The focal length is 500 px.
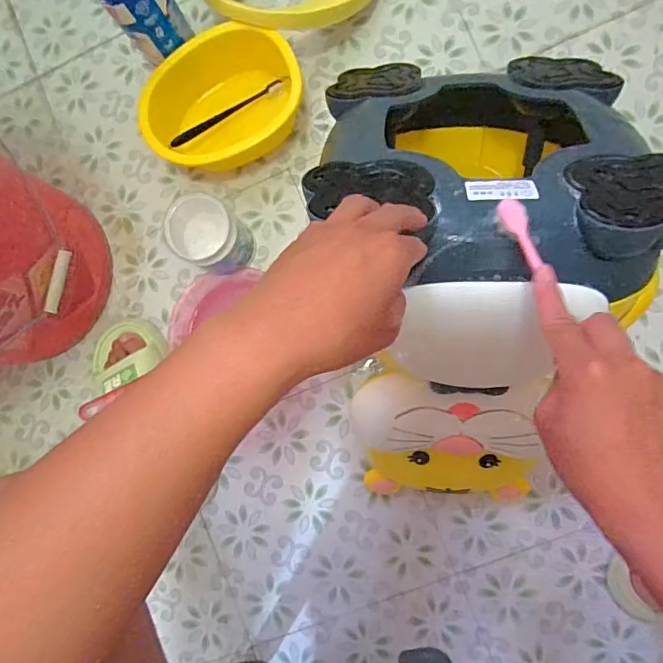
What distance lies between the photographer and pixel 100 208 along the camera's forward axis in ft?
2.39

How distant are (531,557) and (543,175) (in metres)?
0.51

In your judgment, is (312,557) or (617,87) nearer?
(617,87)

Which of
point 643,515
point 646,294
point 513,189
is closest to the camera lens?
point 643,515

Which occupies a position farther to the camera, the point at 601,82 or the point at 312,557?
the point at 312,557

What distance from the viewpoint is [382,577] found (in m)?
0.67

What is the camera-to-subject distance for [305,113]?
0.71 meters

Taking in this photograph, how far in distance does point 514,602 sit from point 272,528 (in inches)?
13.17

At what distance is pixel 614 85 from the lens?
50.2 cm

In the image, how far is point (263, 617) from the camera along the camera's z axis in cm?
68.6

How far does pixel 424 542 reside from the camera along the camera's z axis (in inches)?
26.17

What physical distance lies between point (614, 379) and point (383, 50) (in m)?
0.61

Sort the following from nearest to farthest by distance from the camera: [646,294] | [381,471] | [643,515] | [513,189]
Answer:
[643,515] < [513,189] < [646,294] < [381,471]

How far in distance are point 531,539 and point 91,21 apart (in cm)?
97.5

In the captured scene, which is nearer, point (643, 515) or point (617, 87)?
point (643, 515)

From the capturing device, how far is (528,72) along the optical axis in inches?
20.96

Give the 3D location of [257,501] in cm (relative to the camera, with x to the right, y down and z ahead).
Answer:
(-10.4, 23.8, 69.3)

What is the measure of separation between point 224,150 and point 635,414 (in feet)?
1.89

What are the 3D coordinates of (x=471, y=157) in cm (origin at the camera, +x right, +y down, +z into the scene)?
(17.7, -21.9, 63.5)

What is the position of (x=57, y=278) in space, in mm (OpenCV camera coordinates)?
(-329, -64, 591)

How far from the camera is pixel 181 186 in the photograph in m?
0.72

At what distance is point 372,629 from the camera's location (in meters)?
0.67

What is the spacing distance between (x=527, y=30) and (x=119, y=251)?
0.65 m
